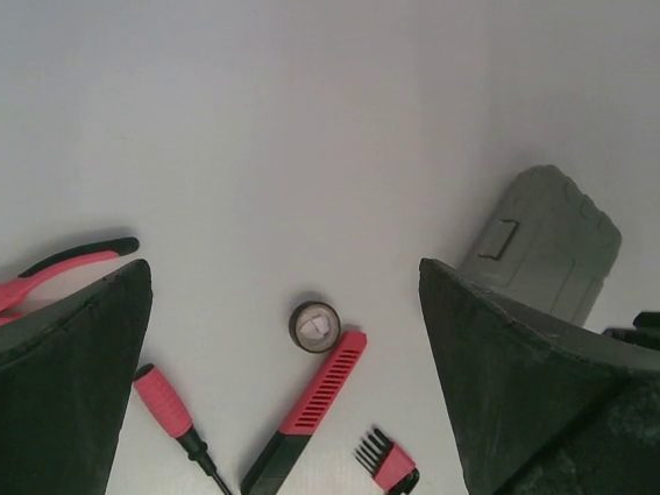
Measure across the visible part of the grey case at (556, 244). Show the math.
Real size ~ 12.6 cm
Opposite edges: (493, 213), (609, 271)
Apparent size = sqrt((609 - 493)**2 + (271 - 213)**2) = 130 px
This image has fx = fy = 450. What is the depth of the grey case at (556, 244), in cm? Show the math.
Distance = focal length * real size / apparent size = 450 * 12.6 / 130 = 43.6 cm
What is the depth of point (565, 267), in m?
0.414
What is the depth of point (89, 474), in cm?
10.3
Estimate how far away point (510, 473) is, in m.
0.089
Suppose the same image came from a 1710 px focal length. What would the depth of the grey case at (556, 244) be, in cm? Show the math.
Distance = focal length * real size / apparent size = 1710 * 12.6 / 130 = 165.7 cm
